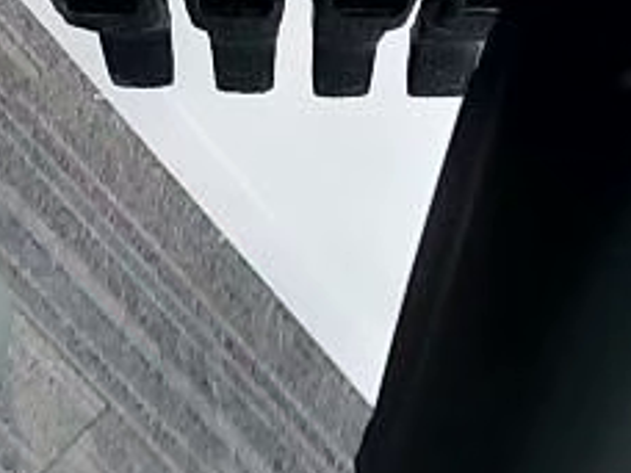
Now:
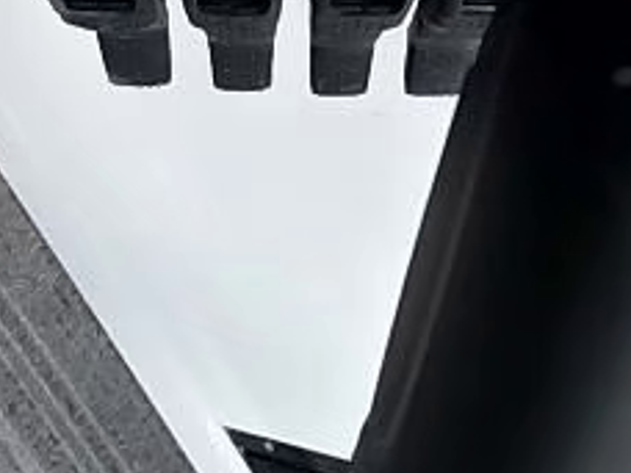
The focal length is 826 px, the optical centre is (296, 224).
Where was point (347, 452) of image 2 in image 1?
out of view
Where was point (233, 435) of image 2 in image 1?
hidden
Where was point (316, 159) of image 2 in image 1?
out of view
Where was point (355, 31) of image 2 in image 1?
on the gripper
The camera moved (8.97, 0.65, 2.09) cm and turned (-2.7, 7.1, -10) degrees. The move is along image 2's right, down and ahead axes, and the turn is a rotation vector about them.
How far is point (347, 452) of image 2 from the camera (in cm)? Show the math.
Same point in image 1: out of view, so can't triangulate
Estimated depth: about 45.3 cm
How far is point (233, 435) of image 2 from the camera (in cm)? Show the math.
Same point in image 1: hidden, so can't triangulate
Estimated depth: about 56.8 cm
